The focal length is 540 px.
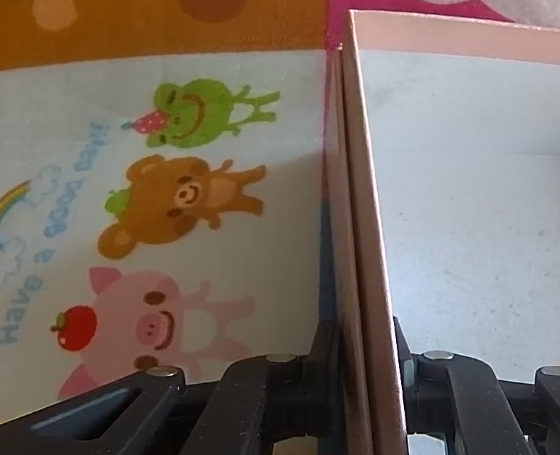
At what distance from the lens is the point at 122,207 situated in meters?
0.220

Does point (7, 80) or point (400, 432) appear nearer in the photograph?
point (400, 432)

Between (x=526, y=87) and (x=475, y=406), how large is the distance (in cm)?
13.4

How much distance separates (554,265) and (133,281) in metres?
0.150

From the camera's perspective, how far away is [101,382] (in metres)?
0.171

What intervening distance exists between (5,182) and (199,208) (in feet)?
0.390

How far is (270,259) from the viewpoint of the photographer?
0.634ft

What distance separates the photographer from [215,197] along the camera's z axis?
214mm

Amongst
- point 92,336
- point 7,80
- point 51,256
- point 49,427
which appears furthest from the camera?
point 7,80

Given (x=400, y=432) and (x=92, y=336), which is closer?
(x=400, y=432)

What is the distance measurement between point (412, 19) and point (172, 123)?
13.3 centimetres

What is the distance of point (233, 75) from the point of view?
0.258m

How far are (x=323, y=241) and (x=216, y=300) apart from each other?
0.044 metres

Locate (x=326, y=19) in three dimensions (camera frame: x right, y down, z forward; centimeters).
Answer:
(2.1, -10.2, 25.3)

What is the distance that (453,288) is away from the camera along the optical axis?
0.546 ft

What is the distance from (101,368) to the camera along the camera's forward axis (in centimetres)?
17.4

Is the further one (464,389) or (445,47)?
(445,47)

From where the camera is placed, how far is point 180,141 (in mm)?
245

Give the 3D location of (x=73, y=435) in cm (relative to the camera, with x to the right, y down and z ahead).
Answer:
(-3.4, 3.3, 7.8)

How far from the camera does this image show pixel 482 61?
16.7 cm

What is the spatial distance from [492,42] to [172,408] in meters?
0.149

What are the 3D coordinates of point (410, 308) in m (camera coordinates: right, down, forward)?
(0.040, 0.025, 0.162)

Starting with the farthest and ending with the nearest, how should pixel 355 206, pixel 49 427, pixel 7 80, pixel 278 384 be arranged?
pixel 7 80 > pixel 355 206 > pixel 278 384 > pixel 49 427
